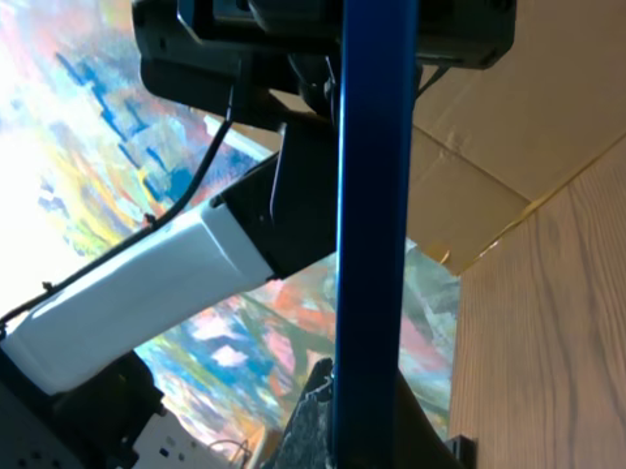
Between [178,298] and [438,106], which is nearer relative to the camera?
[178,298]

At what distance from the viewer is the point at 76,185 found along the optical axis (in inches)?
42.19

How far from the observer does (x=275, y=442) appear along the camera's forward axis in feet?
5.196

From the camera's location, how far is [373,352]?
61 millimetres

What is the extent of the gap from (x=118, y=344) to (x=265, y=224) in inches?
5.08

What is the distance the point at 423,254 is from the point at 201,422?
1369mm

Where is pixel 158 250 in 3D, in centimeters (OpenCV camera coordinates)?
(-8.5, 0.9, 24.0)

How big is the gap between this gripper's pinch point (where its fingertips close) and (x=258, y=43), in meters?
0.097

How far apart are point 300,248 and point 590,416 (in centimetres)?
35.0

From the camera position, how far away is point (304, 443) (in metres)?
0.064

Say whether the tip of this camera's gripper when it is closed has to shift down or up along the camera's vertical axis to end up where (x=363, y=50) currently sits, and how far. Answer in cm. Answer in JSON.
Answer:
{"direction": "up", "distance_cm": 5.8}

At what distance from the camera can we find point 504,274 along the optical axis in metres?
0.657

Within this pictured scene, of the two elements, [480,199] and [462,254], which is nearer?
[480,199]

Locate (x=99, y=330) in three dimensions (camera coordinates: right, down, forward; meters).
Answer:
(-0.130, 0.059, 0.268)

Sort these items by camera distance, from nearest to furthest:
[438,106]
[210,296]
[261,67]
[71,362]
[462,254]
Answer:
[261,67] → [210,296] → [71,362] → [438,106] → [462,254]

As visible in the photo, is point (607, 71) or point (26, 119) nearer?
point (607, 71)

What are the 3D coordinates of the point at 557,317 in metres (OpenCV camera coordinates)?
(0.296, 0.100, 0.488)

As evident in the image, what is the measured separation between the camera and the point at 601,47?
504 millimetres

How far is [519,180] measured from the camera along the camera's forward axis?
653mm

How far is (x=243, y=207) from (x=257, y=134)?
58.9 cm

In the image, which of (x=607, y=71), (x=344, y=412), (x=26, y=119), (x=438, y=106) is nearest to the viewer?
(x=344, y=412)

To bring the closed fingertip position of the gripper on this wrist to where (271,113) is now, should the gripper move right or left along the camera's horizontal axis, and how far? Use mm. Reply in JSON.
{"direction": "left", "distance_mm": 27}

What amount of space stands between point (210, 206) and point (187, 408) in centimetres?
172.2

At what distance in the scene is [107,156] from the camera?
968 millimetres

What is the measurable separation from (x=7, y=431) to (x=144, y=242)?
6.78 inches

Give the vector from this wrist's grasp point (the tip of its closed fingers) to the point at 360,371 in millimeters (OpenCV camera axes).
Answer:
(0, -14, -33)

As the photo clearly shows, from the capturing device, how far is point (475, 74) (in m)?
0.581
